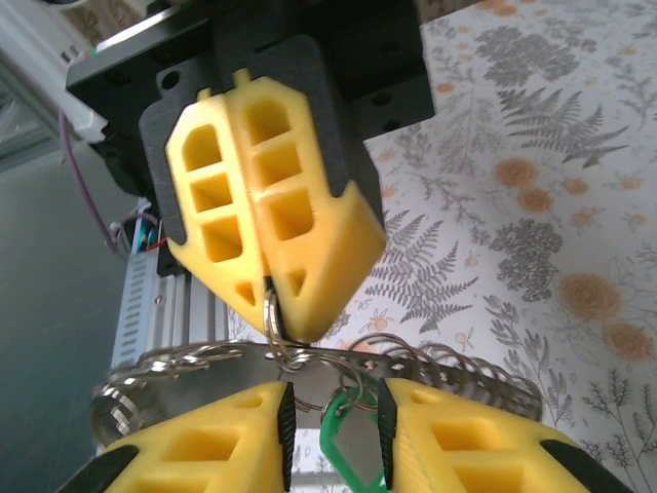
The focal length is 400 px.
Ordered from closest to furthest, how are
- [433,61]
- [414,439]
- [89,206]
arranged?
[414,439] < [89,206] < [433,61]

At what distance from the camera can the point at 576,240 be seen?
0.343 metres

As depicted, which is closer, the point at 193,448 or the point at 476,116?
the point at 193,448

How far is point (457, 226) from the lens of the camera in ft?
1.270

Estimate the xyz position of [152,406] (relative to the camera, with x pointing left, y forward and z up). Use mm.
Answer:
(49, 110, -44)

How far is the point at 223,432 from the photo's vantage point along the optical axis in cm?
7.1

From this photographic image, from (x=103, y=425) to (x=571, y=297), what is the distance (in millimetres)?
328

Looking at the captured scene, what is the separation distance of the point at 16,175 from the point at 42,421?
535mm

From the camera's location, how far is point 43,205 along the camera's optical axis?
0.630 meters

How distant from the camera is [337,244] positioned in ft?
0.300

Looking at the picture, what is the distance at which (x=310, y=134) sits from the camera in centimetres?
9.3

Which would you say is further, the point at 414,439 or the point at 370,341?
the point at 370,341

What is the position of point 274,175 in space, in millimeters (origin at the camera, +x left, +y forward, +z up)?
(14, 100, 18)

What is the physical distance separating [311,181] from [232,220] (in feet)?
0.075

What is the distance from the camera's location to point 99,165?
652mm

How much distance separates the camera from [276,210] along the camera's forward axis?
97 millimetres

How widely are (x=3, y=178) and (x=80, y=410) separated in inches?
22.56
